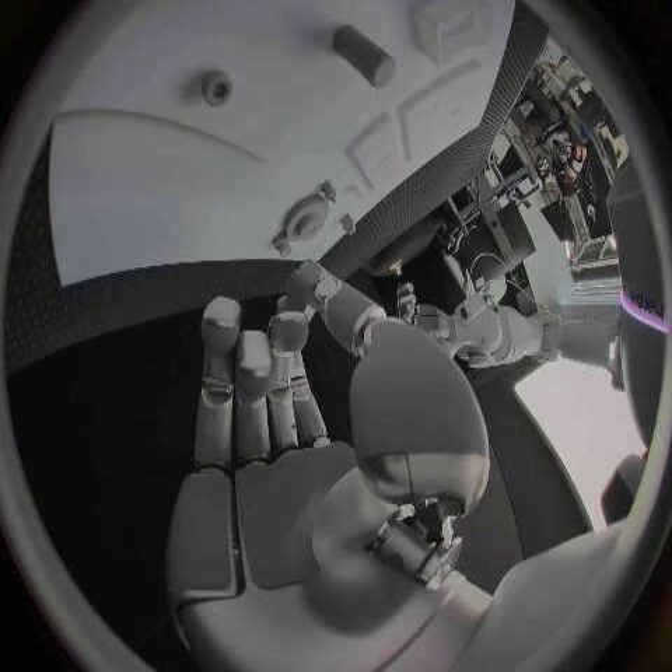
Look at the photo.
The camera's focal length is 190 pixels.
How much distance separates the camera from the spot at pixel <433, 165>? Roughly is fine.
It's 27 cm away.
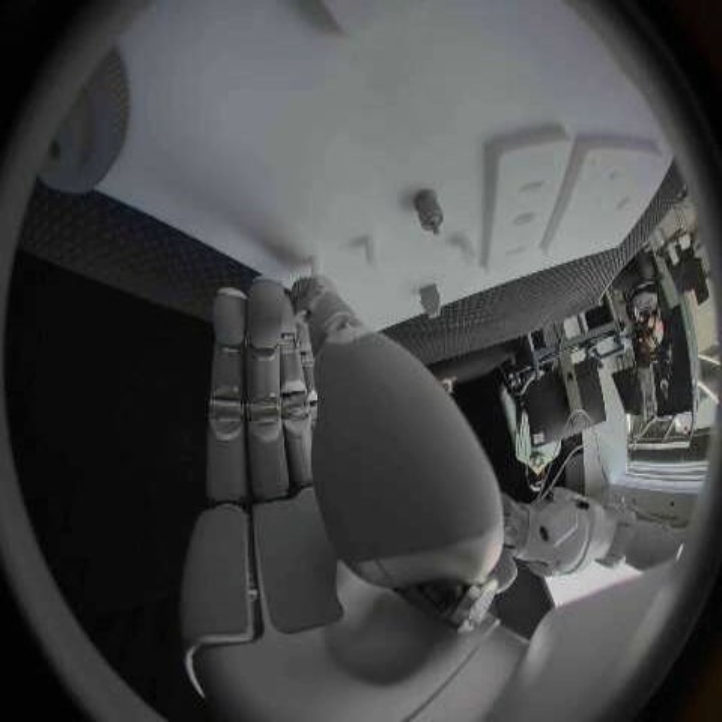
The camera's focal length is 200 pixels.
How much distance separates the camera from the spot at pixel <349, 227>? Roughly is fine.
It's 12 cm away.
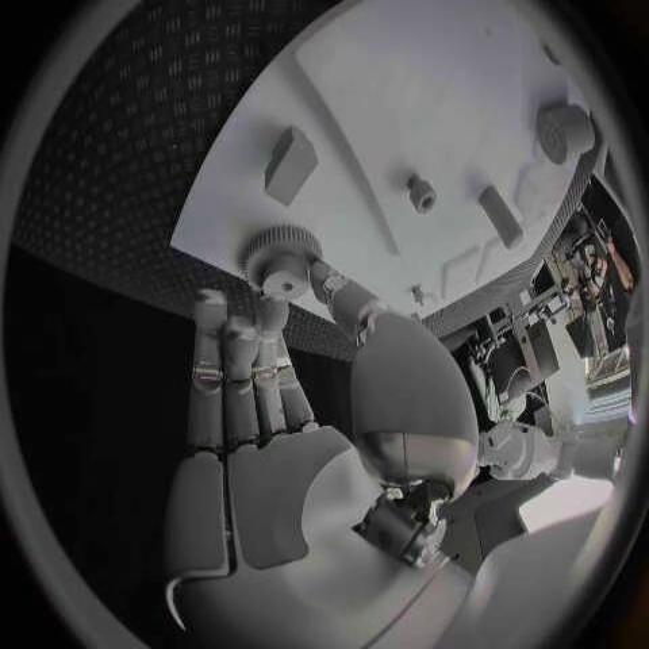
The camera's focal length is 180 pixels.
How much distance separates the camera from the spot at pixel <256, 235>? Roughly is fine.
It's 11 cm away.
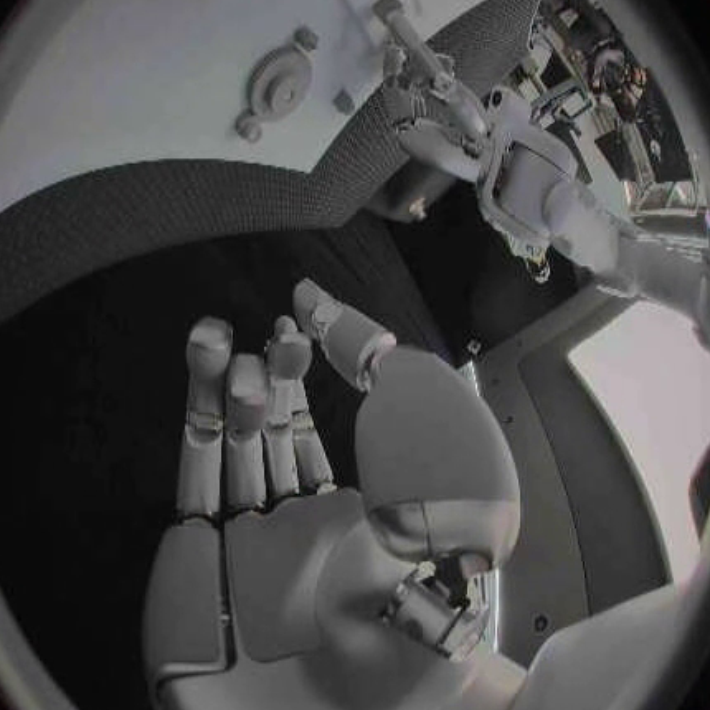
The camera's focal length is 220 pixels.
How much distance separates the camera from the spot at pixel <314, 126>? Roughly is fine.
It's 22 cm away.
